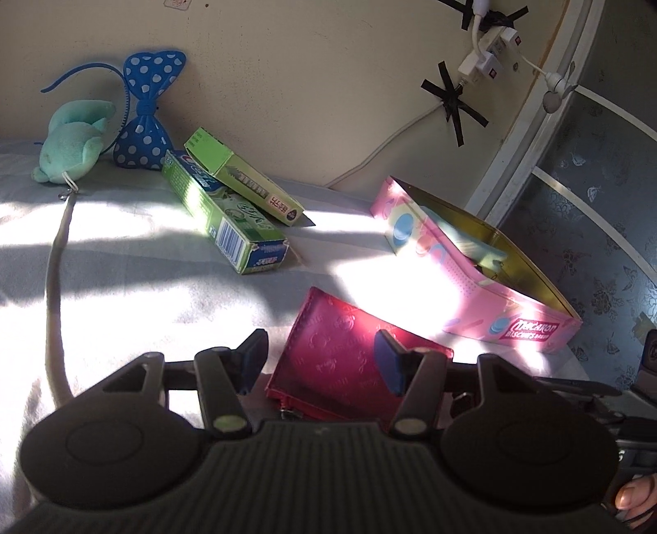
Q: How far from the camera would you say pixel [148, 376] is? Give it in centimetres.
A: ~7.8 cm.
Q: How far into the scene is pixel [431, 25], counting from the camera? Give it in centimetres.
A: ~38.1 cm.
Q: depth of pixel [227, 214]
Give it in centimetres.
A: ~24.1 cm.
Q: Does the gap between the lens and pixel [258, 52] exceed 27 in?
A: Nope.
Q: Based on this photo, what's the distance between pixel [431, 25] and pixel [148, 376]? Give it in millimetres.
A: ~593 mm.
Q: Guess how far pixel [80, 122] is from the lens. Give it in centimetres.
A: ~20.9 cm.
